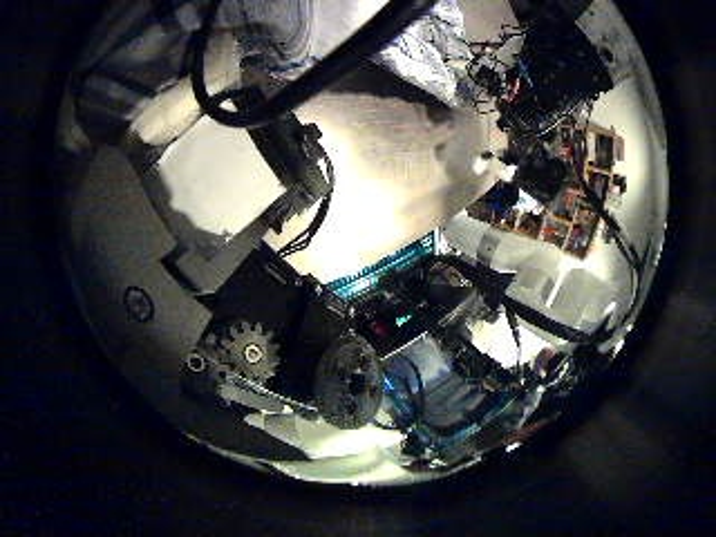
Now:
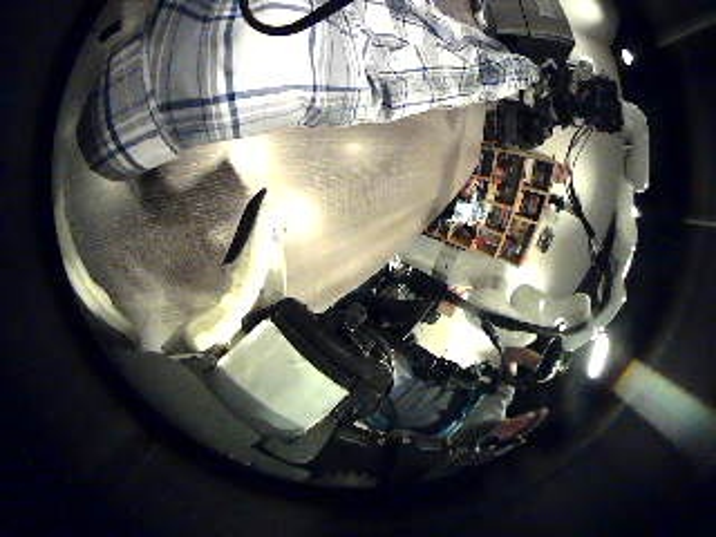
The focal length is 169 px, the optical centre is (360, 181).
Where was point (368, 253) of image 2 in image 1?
[392, 223]
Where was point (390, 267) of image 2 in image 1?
[437, 250]
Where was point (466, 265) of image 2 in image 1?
[510, 248]
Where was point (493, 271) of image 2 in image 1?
[538, 257]
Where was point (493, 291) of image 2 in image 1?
[535, 280]
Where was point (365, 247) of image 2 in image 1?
[388, 216]
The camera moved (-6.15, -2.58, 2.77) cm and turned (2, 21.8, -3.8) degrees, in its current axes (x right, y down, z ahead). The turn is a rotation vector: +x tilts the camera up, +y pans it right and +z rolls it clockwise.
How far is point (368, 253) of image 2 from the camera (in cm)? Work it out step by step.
In image 1: (392, 223)
Lens distortion: small
With the camera's turn undone = (392, 223) rotated by (-2, -21.8, 3.8) degrees = (324, 229)
Shift in x = 324 - 368 = -44 px
Pixels from centre = 324 - 360 = -36 px
Depth = (focal length × move right - pixels from centre × move ahead) / shift = (169 × (-6.15) - (-36) × 2.77) / (-44) = (-1039.35 - (-99.72)) / (-44) = -939.63 / (-44) = 21.4 cm
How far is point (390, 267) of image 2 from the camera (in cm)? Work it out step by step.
In image 1: (437, 250)
Lens distortion: too large to triangulate
Estimated depth ≈ 45.5 cm
